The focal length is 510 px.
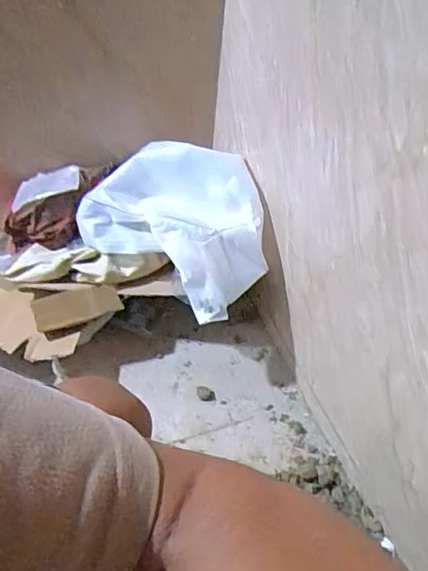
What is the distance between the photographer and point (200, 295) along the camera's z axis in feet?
2.783

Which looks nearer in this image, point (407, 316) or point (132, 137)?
point (407, 316)

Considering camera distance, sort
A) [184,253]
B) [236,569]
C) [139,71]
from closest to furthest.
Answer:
[236,569]
[184,253]
[139,71]

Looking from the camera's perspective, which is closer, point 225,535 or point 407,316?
point 225,535

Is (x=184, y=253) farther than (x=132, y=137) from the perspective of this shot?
No

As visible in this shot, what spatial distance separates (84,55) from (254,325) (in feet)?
1.944

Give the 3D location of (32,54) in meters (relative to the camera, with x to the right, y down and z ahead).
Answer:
(-0.330, -0.421, 0.929)

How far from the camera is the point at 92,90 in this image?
38.63 inches

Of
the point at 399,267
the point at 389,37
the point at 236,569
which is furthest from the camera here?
the point at 389,37

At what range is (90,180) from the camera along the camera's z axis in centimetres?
101.2

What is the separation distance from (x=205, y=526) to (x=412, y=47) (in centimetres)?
69.8

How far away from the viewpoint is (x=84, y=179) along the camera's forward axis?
1010 millimetres

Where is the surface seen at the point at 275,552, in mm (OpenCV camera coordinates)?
(22, 95, 185)

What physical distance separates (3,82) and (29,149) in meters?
0.133

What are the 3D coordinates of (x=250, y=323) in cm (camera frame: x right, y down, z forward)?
(7.0, 7.4, 100.7)

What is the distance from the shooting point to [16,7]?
2.807ft

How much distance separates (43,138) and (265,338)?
59.9cm

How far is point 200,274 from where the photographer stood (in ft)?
2.779

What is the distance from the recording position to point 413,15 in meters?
0.619

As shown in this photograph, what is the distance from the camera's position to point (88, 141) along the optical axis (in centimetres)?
105.1

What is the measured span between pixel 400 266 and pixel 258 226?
33.4 cm

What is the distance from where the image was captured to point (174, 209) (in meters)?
0.911

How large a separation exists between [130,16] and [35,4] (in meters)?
0.163
